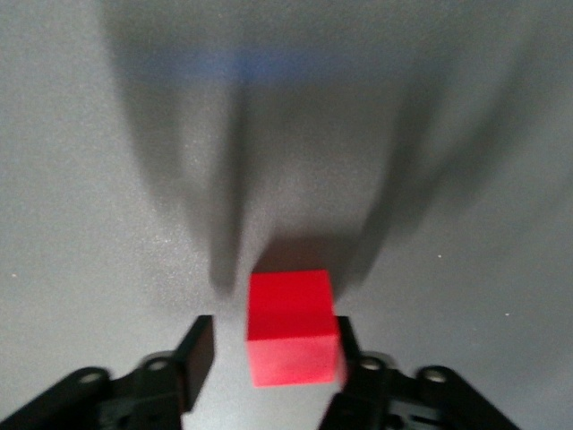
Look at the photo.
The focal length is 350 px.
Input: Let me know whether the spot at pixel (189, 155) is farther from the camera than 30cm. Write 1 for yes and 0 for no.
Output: 0
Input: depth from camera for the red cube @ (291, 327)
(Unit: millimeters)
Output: 131mm
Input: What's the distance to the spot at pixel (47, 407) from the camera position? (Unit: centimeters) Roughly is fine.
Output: 10cm
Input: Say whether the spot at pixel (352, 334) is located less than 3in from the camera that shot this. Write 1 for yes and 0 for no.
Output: 0
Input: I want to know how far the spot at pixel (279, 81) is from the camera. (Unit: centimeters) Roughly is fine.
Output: 11cm
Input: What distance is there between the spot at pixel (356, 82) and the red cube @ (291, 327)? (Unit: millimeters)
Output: 89mm
